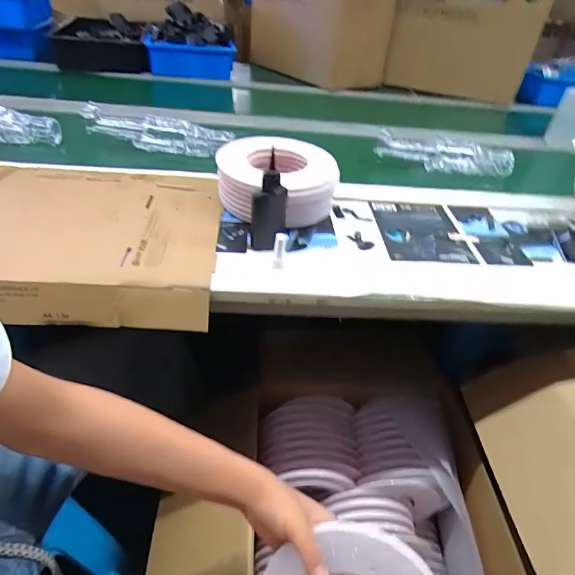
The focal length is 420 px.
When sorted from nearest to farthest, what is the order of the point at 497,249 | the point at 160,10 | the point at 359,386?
the point at 497,249 → the point at 359,386 → the point at 160,10

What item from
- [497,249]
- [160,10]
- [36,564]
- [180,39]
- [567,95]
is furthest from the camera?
[160,10]

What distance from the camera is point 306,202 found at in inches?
25.32

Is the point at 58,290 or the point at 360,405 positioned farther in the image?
the point at 360,405

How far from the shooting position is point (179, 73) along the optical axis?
4.338ft

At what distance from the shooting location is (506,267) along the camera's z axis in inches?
25.19

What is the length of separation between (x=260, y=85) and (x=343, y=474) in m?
1.222

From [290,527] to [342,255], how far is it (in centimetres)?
37.5

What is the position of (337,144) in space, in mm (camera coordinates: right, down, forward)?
(115, -327, 958)

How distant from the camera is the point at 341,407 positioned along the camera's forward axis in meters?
0.874

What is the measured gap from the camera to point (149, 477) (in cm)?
44.5

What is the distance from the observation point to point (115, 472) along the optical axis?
1.434 ft

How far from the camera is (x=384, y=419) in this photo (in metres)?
0.856

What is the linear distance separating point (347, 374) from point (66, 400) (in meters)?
0.588

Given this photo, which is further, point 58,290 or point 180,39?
point 180,39

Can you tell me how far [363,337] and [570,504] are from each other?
1.388 feet

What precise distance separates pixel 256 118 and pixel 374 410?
2.532 feet

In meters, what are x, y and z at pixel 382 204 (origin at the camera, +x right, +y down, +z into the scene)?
(0.171, -0.149, 0.755)

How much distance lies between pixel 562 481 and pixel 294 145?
683 millimetres

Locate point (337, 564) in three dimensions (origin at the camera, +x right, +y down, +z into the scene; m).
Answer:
(0.052, 0.289, 0.430)

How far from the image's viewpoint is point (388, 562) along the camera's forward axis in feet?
1.386

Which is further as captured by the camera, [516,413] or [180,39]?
[180,39]

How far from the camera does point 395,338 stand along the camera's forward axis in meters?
0.870
